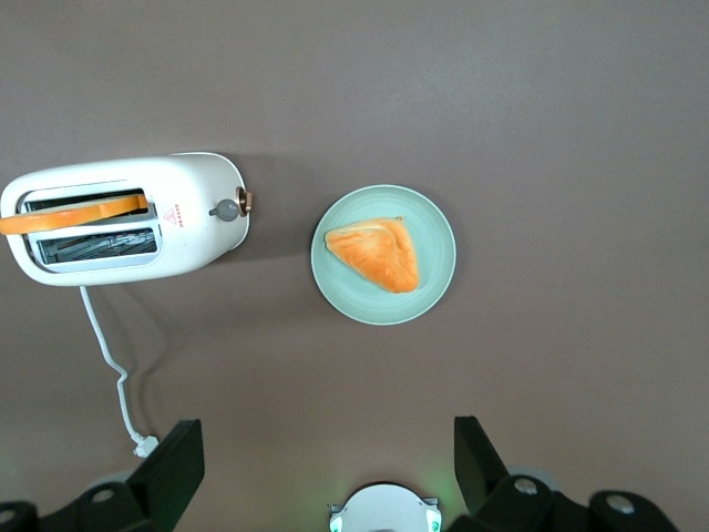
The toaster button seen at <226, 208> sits 35 centimeters from the gripper's fingertips.
